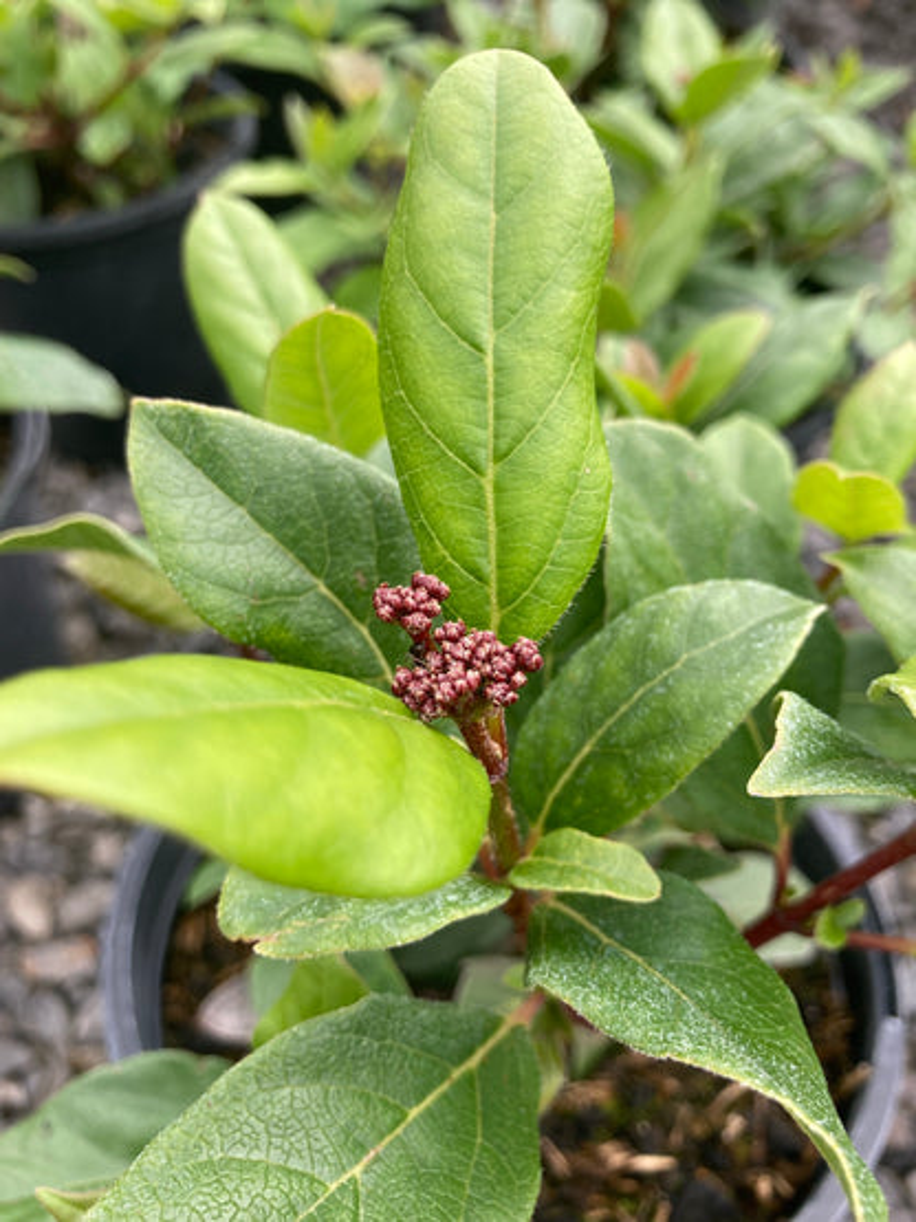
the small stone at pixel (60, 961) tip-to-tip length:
0.020 m
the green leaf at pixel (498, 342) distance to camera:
0.241 m
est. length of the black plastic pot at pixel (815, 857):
0.155 m
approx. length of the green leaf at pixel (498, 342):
0.075 m
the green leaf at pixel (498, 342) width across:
0.027 m
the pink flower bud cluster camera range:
0.231 m
